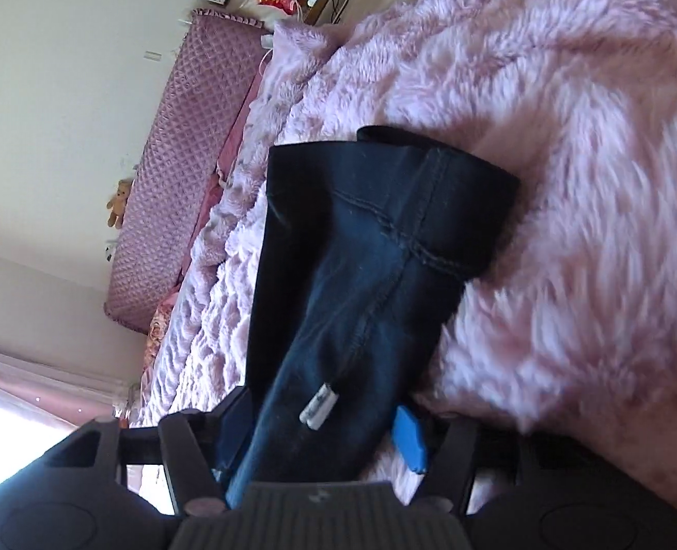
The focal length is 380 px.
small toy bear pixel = (x=119, y=202)
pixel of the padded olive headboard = No padded olive headboard visible
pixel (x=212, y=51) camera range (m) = 1.58
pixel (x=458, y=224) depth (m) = 0.10
